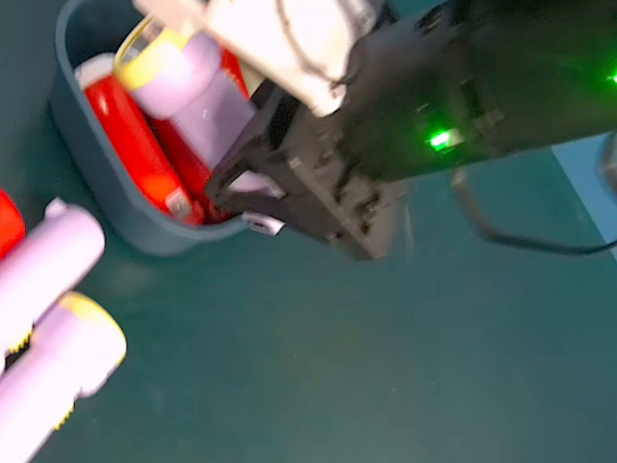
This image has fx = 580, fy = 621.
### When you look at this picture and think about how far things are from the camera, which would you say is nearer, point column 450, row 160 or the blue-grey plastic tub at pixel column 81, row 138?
point column 450, row 160

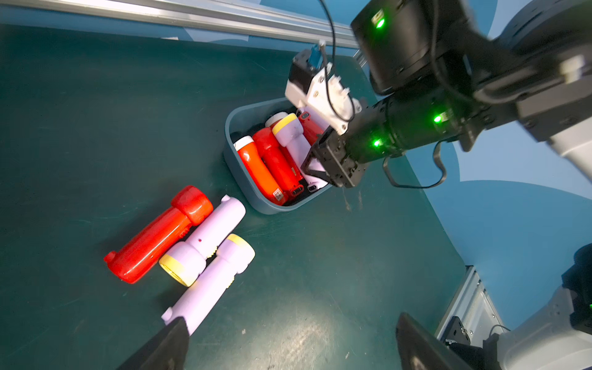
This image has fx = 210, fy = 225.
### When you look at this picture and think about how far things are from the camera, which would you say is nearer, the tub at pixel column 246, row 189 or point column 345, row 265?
the tub at pixel column 246, row 189

